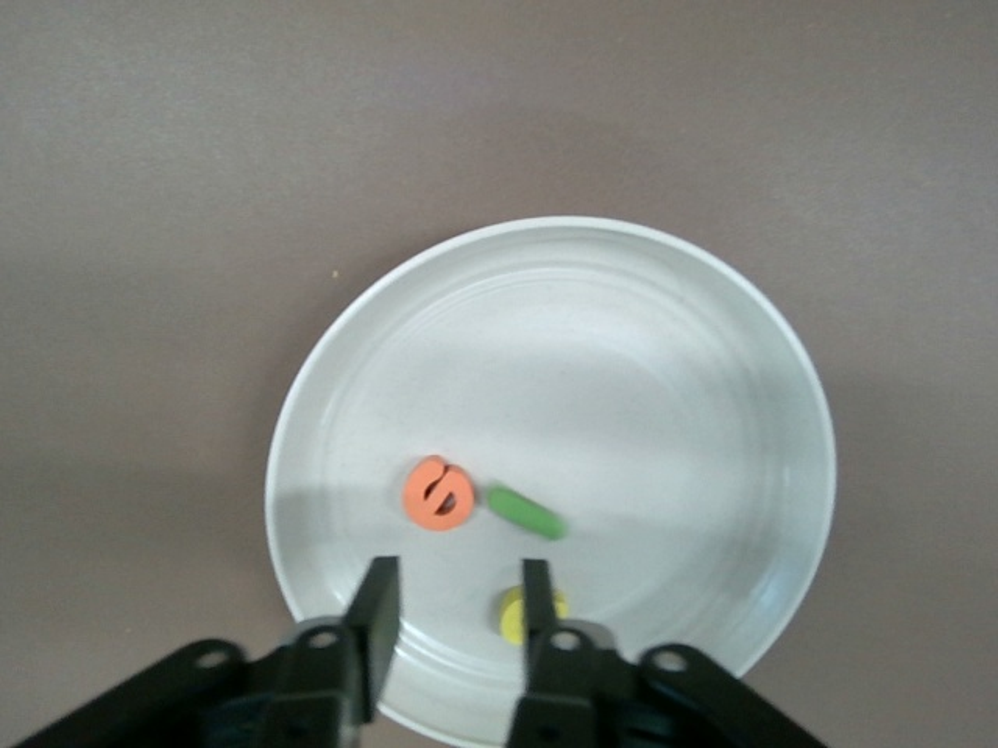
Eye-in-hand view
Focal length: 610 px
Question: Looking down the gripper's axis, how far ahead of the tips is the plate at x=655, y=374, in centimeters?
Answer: About 6.3 cm.

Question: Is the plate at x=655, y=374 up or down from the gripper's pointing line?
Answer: Up.

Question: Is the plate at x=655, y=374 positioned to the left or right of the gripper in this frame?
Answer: Right.

